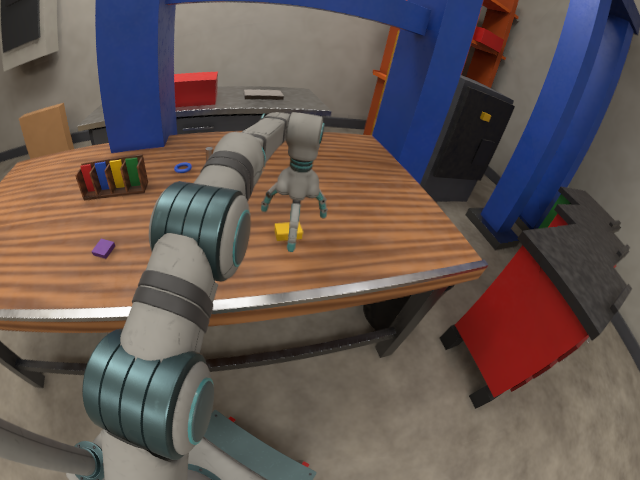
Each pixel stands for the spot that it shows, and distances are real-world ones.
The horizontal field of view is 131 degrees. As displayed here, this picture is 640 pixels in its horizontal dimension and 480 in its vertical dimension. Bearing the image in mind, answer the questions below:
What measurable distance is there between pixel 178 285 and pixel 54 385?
171.7 cm

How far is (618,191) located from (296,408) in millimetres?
3871

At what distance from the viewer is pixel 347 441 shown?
44.18 inches

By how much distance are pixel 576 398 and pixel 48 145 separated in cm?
623.1

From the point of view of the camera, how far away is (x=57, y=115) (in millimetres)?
2135

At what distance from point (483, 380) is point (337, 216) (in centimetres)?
146.5

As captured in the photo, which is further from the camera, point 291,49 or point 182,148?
point 291,49

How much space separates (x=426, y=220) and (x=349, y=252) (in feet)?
1.346

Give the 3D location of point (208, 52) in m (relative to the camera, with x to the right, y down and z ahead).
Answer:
(-1.400, -2.355, 2.781)

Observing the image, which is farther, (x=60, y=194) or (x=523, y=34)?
(x=523, y=34)

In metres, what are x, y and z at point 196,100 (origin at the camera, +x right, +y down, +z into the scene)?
(-0.995, -1.124, 1.917)

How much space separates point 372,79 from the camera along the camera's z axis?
365.5 centimetres

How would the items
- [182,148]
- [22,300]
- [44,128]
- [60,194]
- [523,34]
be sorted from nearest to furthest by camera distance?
[22,300]
[60,194]
[182,148]
[44,128]
[523,34]

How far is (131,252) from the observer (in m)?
0.706

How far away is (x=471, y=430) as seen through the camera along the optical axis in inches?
46.61

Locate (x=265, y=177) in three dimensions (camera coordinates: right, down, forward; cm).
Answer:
(-22.0, -25.2, 109.7)

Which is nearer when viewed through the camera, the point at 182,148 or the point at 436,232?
the point at 436,232

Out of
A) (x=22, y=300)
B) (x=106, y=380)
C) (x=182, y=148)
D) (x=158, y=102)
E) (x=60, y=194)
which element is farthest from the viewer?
(x=182, y=148)

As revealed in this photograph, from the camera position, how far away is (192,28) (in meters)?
2.486

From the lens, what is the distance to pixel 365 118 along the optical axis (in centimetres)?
411.1

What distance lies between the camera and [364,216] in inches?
39.82

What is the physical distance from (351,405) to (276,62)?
3772mm

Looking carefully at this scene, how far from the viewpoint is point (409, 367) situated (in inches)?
57.88
